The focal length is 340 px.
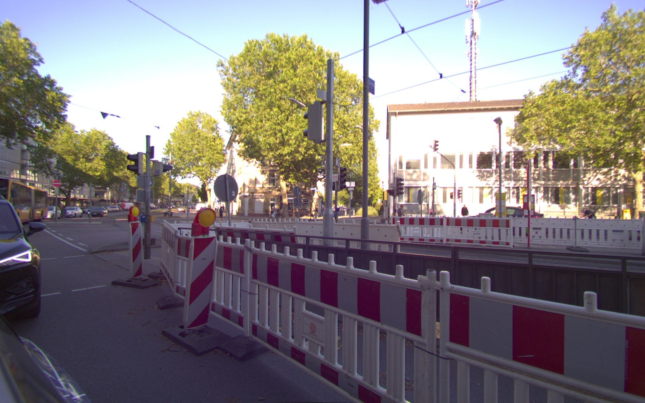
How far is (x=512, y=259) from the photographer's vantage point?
389 inches

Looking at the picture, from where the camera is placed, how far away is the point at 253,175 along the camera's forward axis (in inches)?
2120

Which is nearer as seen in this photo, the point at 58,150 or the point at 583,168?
the point at 583,168

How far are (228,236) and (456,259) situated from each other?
810 cm

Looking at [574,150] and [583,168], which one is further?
[583,168]

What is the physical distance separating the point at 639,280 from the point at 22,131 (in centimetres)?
5322

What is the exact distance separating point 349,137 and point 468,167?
1591cm

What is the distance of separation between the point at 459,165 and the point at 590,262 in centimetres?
2959

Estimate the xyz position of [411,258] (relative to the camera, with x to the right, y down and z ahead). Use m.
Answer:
(2.73, 1.66, 9.76)

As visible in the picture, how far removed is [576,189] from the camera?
33.0 metres

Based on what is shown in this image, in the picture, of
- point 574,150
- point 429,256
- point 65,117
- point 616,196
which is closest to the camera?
point 429,256

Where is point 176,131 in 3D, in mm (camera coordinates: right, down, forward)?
(-28072, -13345, 66535)

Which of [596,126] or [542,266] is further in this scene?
[596,126]

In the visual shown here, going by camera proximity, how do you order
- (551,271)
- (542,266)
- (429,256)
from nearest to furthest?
(551,271) < (542,266) < (429,256)

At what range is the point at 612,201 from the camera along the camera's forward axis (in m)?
34.3

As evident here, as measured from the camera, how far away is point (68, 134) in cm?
6633

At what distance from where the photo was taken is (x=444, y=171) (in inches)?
1466

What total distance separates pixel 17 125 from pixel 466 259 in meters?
42.6

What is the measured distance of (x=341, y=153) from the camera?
45.0 m

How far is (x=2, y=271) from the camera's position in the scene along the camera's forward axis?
390 centimetres

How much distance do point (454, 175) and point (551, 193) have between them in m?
10.0

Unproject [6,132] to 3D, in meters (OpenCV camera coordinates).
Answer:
(-30.98, -6.54, 33.35)

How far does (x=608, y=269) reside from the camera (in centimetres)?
823
